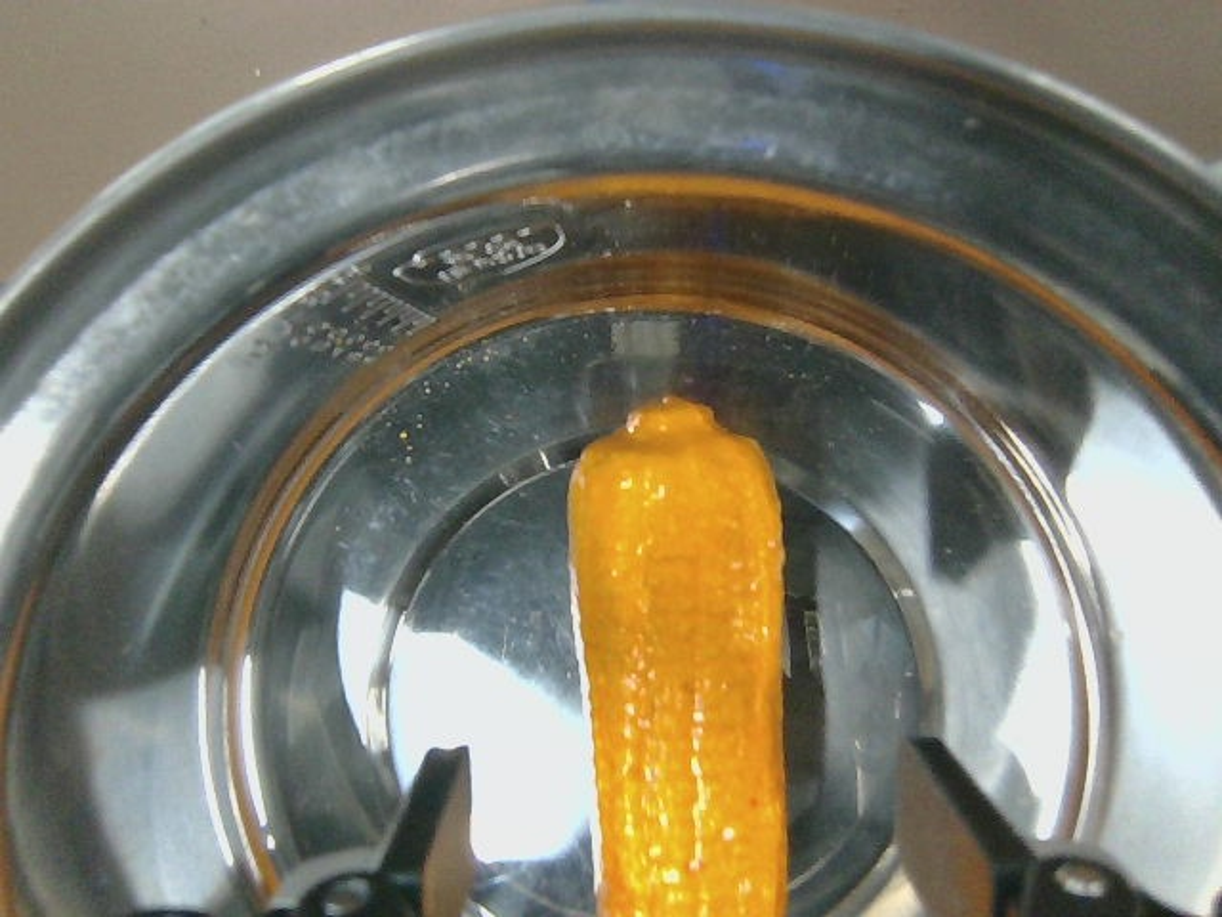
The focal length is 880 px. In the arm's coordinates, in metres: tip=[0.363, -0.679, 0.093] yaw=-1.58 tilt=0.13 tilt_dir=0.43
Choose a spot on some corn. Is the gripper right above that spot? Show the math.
Corn: pixel (678, 652)
Going straight down, the gripper lands at: (680, 742)
Error right in the picture ≈ 0.000 m
Error up in the picture ≈ 0.019 m
Picture right, in the arm's axes = (cos(yaw), sin(yaw)) = (cos(-1.58), sin(-1.58)) = (-0.009, -1.000)
Picture up, in the arm's axes = (-sin(yaw), cos(yaw)) = (1.000, -0.009)
Move = error right × picture right + error up × picture up = 0.000 × (-0.009, -1.000) + 0.019 × (1.000, -0.009) = (0.019, 0.000) m
Goal = tip + move = (0.363, -0.679) + (0.019, 0.000) = (0.382, -0.679) m
Distance to move = √(0.019² + 0.000²) = 0.019 m
Lined up (within 0.02 m)? 0.019 < 0.02, so yes
